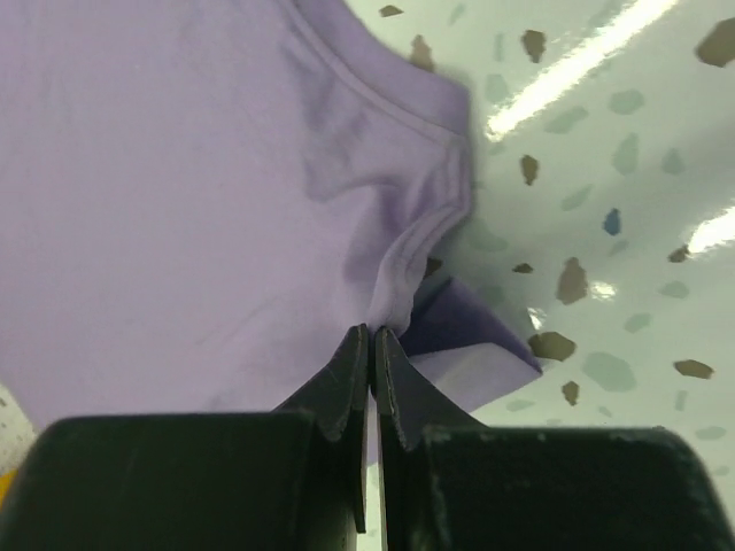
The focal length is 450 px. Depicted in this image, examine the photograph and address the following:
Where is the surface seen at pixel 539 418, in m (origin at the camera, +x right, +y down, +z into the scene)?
(0.085, 0.071, 0.234)

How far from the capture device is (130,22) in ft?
0.87

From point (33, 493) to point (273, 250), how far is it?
24.8 centimetres

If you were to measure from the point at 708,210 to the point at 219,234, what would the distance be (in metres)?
0.26

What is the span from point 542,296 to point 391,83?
0.401 feet

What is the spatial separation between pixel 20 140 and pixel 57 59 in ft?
0.34

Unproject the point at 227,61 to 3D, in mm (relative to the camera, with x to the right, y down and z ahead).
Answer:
(-81, -120, 243)

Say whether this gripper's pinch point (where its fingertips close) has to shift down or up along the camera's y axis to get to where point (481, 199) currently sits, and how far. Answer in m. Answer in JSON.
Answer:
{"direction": "up", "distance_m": 0.057}

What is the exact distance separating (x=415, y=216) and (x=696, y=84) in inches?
4.72

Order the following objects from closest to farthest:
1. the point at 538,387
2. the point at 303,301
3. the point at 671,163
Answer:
the point at 671,163 < the point at 538,387 < the point at 303,301

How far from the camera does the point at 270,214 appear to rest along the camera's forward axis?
266 millimetres

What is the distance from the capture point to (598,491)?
3.0cm

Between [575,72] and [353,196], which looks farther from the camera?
[353,196]

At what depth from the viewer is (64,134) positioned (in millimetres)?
334

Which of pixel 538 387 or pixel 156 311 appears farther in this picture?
pixel 156 311

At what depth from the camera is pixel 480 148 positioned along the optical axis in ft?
0.66

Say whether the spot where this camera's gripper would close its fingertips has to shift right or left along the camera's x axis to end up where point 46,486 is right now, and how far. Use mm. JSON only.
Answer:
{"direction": "left", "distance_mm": 21}

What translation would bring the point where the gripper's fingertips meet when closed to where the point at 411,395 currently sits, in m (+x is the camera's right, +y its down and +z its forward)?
(0.008, 0.004, -0.061)

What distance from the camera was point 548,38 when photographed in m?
0.18

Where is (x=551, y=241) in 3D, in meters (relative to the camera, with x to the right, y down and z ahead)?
(0.078, -0.018, 0.201)

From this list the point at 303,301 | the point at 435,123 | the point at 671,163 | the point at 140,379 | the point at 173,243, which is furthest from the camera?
the point at 140,379

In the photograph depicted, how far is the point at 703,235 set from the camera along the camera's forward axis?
0.17 m

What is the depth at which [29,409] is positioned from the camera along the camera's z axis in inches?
22.28

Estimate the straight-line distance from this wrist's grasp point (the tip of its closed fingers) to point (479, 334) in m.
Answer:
0.10

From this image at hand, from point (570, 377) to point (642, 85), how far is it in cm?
13.1

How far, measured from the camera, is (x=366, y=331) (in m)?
0.14

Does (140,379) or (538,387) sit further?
(140,379)
